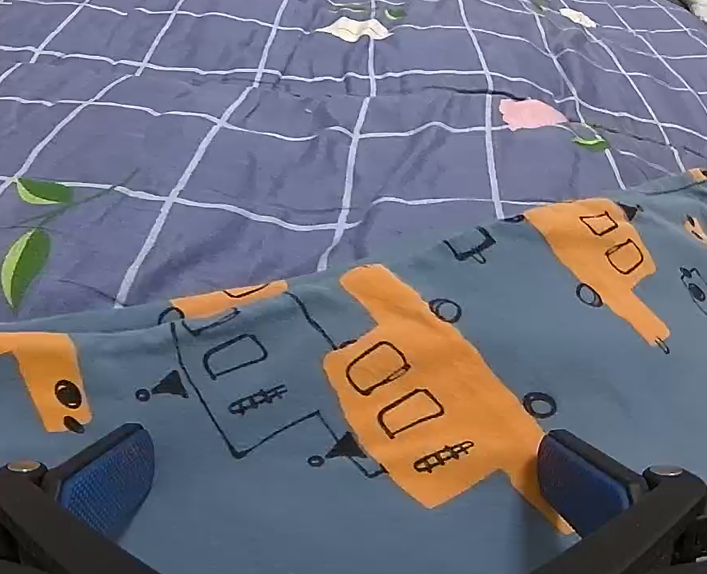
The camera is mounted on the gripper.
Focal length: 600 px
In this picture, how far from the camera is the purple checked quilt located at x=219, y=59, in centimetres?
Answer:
31.7 centimetres
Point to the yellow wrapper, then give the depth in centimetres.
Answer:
no yellow wrapper visible
